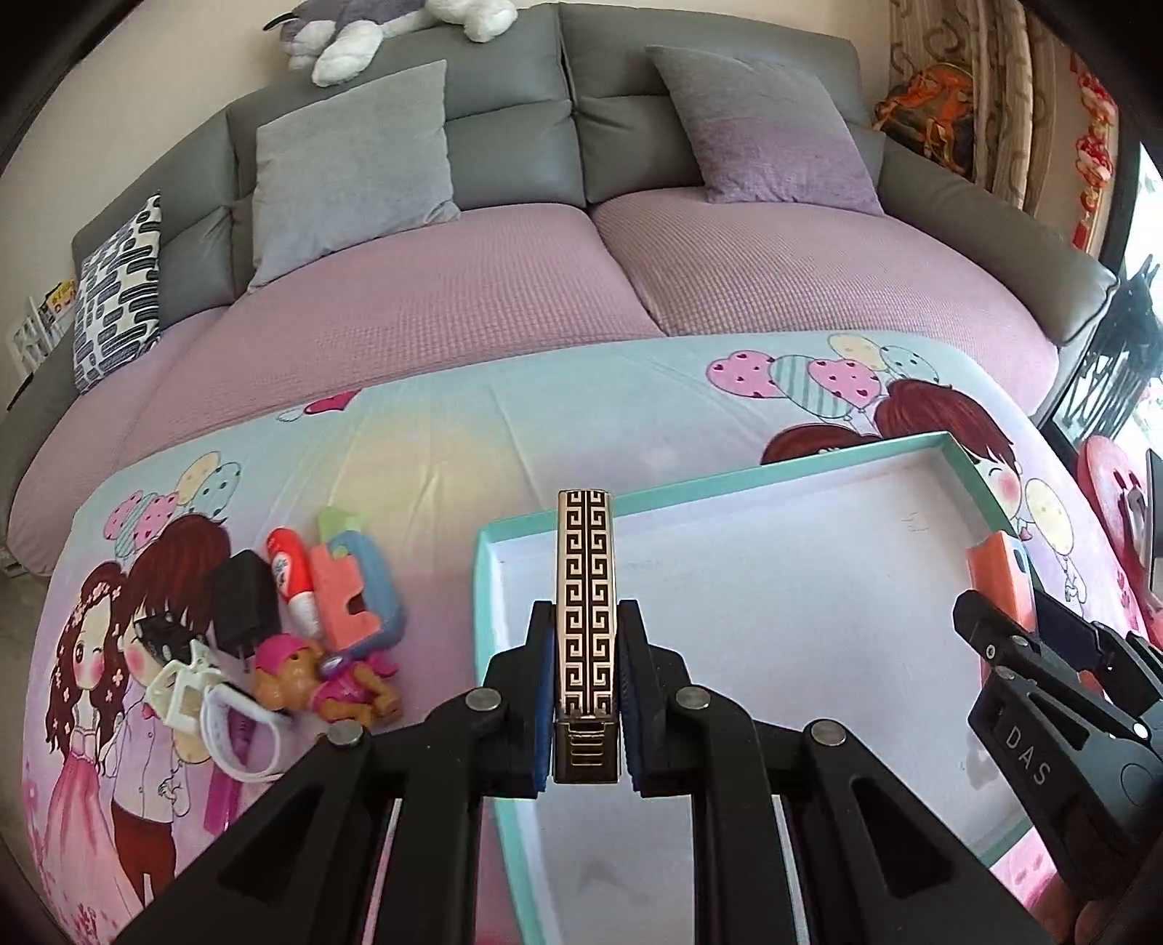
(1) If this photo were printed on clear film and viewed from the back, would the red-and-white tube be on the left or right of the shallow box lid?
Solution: right
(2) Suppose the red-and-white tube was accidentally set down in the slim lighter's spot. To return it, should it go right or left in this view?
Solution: left
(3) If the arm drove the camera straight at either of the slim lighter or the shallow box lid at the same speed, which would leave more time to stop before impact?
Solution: the shallow box lid
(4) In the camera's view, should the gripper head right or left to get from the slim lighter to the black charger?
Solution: left
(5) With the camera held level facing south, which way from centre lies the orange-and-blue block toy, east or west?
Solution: east
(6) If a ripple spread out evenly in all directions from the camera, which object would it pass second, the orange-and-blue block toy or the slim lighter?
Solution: the orange-and-blue block toy
